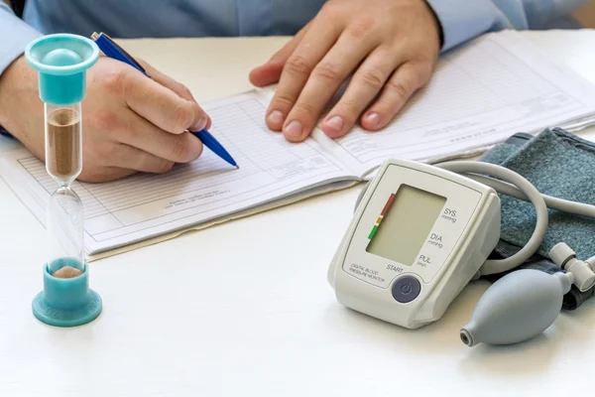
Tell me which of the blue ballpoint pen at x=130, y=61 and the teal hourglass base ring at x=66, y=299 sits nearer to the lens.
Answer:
The teal hourglass base ring
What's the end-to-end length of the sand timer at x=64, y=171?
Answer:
132 mm
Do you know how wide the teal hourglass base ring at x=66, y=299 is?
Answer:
31 mm
